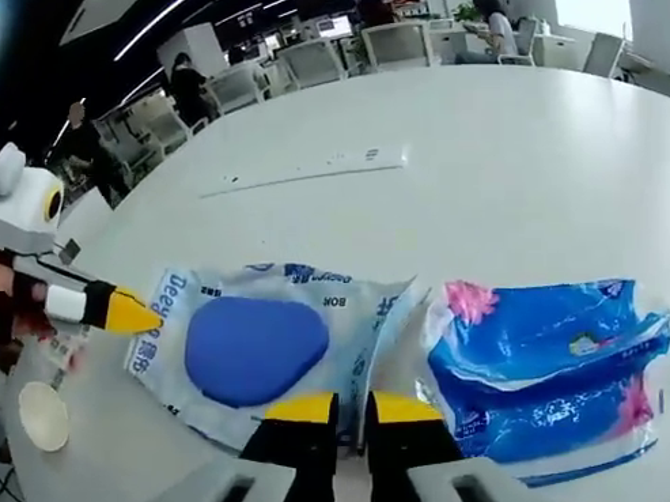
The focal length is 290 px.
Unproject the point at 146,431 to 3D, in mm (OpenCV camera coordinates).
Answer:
(-140, 129, 143)

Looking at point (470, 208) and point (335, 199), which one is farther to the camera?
point (335, 199)

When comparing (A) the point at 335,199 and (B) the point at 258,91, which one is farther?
(B) the point at 258,91

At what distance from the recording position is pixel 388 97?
1.596 feet

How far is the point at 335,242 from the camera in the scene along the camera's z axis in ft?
0.735

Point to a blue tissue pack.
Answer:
(553, 374)

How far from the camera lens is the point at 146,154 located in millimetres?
3607

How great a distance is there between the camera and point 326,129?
1.404 ft

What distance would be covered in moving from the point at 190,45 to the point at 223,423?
19.576 feet

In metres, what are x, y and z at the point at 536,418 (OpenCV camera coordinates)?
(0.085, 0.070, 0.083)

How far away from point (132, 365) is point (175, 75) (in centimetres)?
368.6

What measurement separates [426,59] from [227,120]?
1457mm

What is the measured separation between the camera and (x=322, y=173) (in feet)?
1.037

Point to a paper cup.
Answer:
(42, 415)

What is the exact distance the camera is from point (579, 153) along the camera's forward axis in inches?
8.58

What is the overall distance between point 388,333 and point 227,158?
1.575 feet

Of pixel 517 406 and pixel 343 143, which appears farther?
pixel 343 143

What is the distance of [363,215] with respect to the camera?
23.8 cm

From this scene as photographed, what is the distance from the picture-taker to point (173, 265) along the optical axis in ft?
0.921
